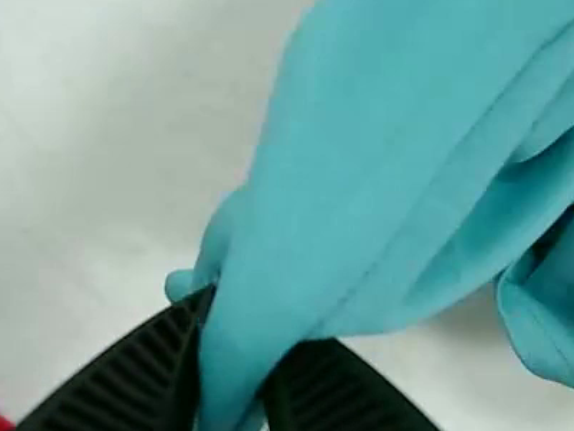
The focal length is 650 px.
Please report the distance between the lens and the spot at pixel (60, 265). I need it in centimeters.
26.2 centimeters
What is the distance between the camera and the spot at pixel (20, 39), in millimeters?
246 millimeters
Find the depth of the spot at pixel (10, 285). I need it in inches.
10.5 inches
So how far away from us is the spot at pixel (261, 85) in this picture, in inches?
9.2 inches
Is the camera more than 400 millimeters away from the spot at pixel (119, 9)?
No
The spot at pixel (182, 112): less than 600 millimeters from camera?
Yes
